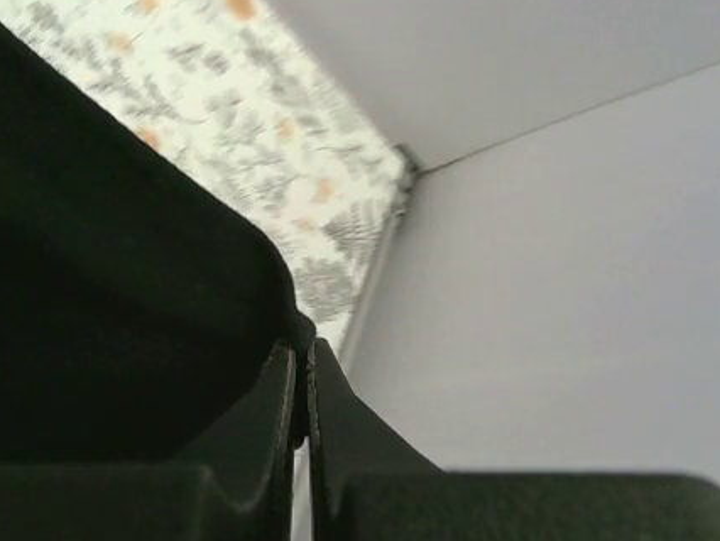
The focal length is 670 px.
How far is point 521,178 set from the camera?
1.899ft

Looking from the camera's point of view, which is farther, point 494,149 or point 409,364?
point 494,149

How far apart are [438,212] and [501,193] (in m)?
0.065

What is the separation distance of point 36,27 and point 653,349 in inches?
16.30

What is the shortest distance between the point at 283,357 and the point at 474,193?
1.648 feet

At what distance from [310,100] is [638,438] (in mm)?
352

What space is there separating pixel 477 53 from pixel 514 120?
77mm

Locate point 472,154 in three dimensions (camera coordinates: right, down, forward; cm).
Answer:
(10.6, -11.0, 64.4)

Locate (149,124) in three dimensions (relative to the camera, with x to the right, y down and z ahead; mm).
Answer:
(-138, -96, 425)

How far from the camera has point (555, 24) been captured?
1.707ft

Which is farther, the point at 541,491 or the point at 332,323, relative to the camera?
the point at 332,323

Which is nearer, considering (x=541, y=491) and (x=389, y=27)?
(x=541, y=491)

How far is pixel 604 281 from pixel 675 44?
196 millimetres

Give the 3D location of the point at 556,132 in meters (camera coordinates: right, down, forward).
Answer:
(0.169, -0.119, 0.587)

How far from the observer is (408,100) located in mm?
612

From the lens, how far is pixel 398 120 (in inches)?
24.85

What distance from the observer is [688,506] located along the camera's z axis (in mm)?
34

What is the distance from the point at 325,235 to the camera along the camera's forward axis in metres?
0.532

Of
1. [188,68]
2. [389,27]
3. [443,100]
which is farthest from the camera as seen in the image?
[443,100]

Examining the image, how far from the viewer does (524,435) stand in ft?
1.400

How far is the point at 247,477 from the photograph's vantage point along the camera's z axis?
0.244 ft

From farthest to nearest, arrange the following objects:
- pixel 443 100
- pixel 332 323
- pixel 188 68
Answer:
pixel 443 100 > pixel 332 323 > pixel 188 68

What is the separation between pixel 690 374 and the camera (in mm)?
386
